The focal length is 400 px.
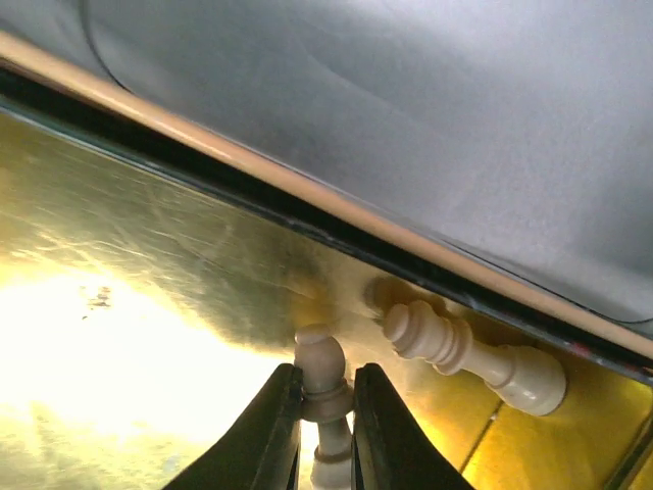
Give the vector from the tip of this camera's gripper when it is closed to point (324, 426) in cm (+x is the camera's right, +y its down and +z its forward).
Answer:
(-0.2, 1.2, 0.1)

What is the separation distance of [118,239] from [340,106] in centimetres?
6.6

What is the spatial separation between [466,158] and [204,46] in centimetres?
7.3

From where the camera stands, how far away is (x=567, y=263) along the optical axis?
11.6 centimetres

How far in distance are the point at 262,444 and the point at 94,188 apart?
7.7 cm

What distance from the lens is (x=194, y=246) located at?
0.343 ft

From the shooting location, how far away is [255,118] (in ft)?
0.328

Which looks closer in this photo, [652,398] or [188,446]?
[652,398]

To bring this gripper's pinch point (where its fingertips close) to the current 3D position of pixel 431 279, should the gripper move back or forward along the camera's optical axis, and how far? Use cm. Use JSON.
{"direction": "back", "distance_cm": 3.8}

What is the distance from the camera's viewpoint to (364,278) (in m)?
0.111

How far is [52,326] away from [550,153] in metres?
0.143

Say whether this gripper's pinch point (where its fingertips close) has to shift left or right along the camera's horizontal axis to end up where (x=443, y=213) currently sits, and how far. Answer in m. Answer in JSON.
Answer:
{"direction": "right", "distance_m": 0.031}

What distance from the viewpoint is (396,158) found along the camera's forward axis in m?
0.106

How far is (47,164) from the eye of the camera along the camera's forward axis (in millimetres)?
97

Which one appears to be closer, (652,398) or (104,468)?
(652,398)

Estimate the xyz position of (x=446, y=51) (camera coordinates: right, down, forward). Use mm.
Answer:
(31, -49, 102)

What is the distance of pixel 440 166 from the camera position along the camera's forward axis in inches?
4.24

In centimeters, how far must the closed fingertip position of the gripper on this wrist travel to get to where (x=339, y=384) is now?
0.5

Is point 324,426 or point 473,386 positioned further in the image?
point 473,386

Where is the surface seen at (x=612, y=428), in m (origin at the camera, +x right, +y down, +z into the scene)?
(0.064, 0.041, 0.088)

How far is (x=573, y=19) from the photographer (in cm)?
10.3

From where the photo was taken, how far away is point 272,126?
0.101 meters

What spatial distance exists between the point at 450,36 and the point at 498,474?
0.122 m

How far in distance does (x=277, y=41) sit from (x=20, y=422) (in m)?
0.124

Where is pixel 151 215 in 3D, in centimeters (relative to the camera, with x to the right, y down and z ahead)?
(-4.5, -0.7, 10.2)
